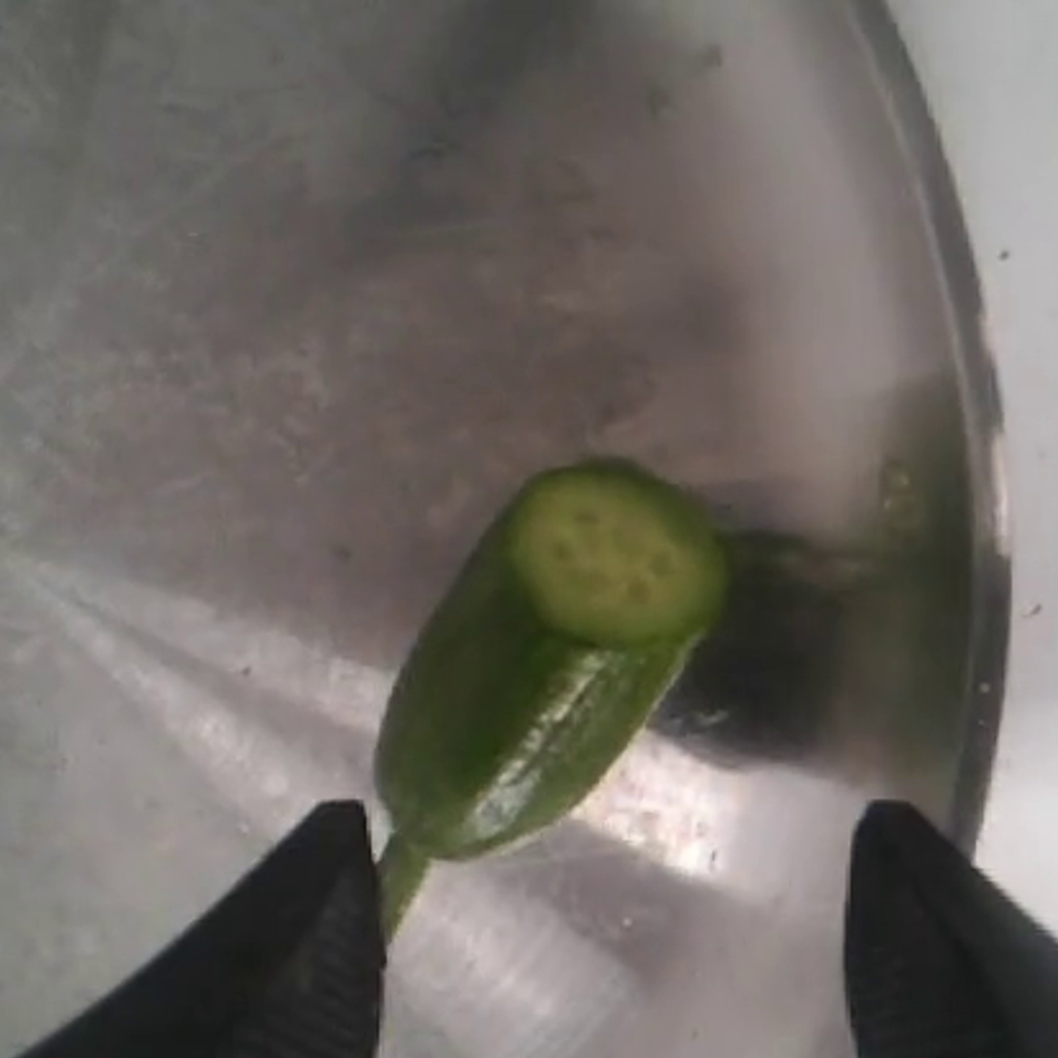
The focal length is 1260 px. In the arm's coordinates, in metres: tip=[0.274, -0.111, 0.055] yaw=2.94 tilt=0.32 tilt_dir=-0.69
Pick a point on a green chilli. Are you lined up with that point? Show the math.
Green chilli: at (554, 654)
Spot straight below the gripper: (689, 770)
Offset right in the image ≈ -0.012 m
Offset up in the image ≈ 0.018 m
Image right, in the arm's axes = (cos(yaw), sin(yaw)) = (cos(2.94), sin(2.94)) = (-0.980, 0.200)
Image up, in the arm's axes = (-sin(yaw), cos(yaw)) = (-0.200, -0.980)
Move = offset right × image right + offset up × image up = -0.012 × (-0.980, 0.200) + 0.018 × (-0.200, -0.980) = (0.008, -0.020) m
New position = tip + move = (0.274, -0.111) + (0.008, -0.020) = (0.282, -0.131) m
Distance to move = √(0.008² + (-0.020)²) = 0.022 m
Lined up (within 0.02 m)? 0.022 ≥ 0.02, so no
